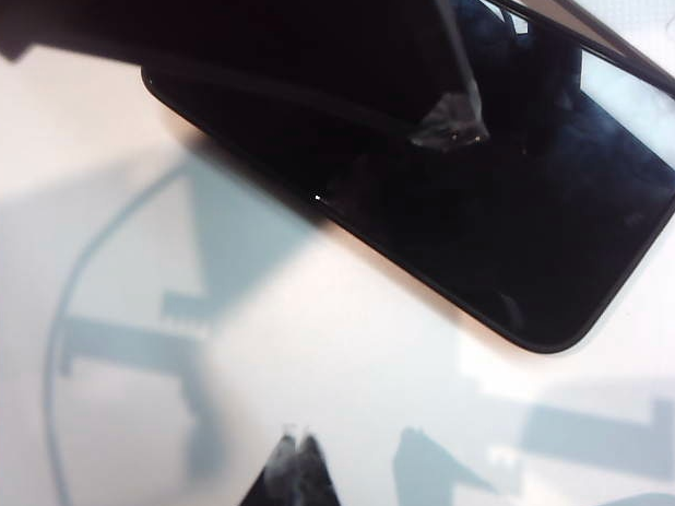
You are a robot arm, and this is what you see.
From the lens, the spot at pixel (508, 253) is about 13.8 cm away.
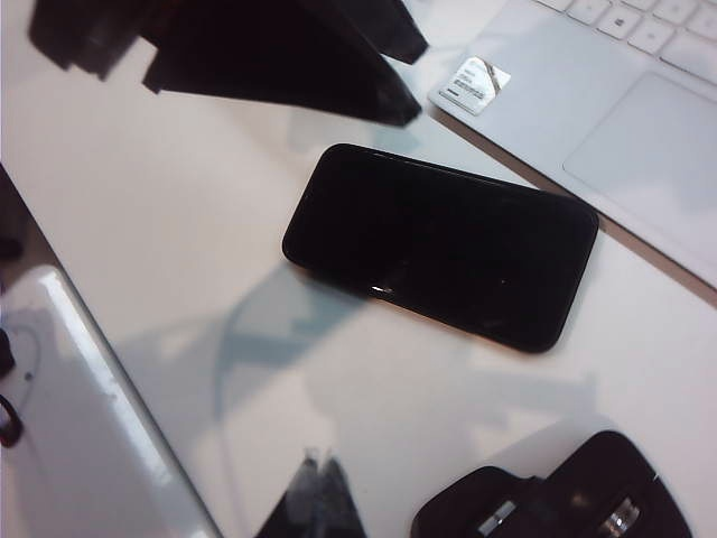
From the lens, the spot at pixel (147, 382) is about 32.0 cm away.
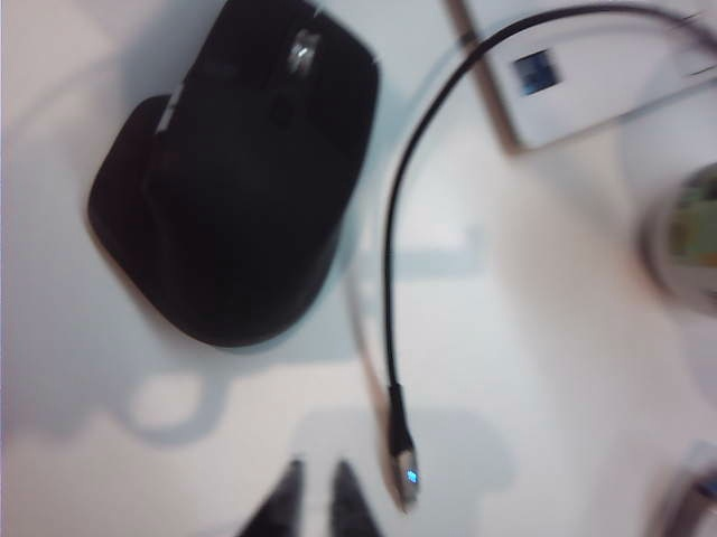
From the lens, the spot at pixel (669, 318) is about 22.6 cm away.
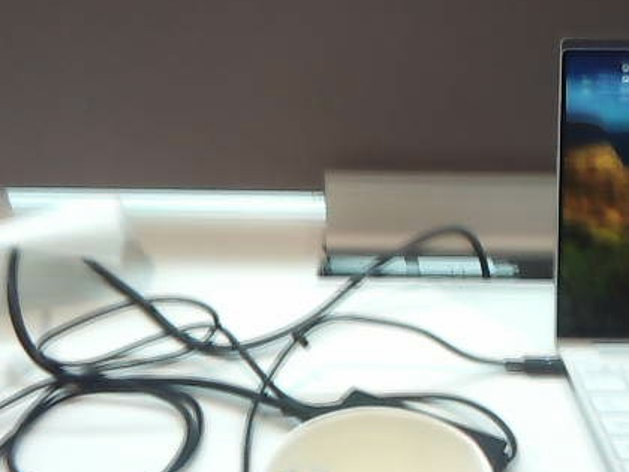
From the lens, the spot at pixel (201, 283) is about 53.3 cm away.
